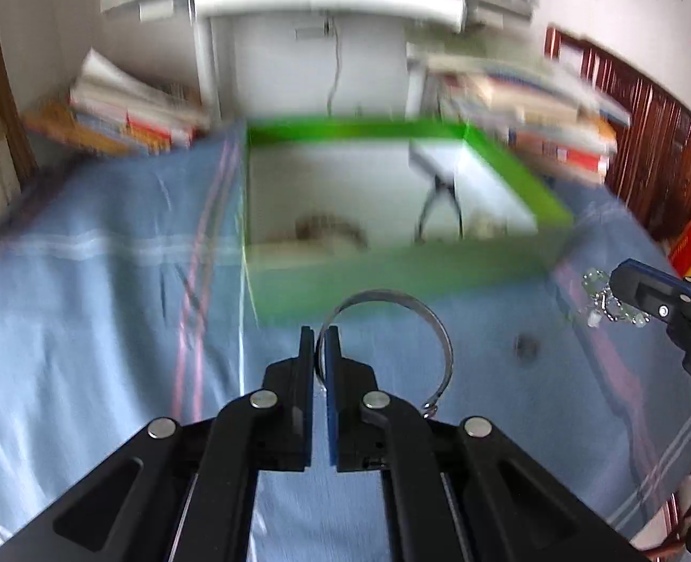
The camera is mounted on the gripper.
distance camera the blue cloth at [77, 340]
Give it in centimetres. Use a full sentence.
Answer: The camera is separated from the blue cloth at [77, 340] by 20.0 cm.
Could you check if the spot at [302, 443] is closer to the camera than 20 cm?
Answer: Yes.
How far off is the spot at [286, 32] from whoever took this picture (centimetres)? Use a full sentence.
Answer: The estimated depth of the spot at [286, 32] from the camera is 42.2 cm.
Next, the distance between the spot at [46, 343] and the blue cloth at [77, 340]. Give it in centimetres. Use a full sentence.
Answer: The spot at [46, 343] and the blue cloth at [77, 340] sit about 3.9 cm from each other.
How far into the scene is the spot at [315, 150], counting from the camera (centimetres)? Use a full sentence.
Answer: Seen from the camera, the spot at [315, 150] lies at a depth of 34.4 cm.
